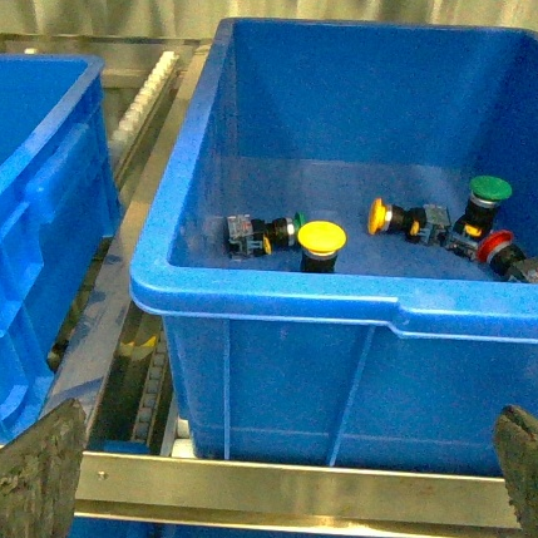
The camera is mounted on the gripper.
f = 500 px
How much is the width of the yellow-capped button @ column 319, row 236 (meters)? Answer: 0.040
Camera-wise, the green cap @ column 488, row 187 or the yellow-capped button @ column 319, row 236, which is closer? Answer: yellow-capped button
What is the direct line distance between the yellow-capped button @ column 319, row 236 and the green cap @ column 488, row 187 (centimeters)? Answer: 20.4
